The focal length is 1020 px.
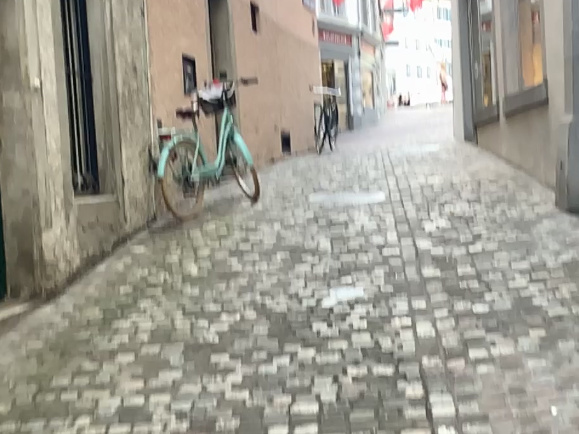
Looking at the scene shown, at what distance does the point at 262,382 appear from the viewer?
4086 mm

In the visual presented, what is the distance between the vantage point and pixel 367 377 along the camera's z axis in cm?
404

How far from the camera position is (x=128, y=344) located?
476 cm

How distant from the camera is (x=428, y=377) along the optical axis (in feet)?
13.0

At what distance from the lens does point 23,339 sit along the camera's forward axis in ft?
16.2

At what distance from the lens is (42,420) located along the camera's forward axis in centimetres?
382
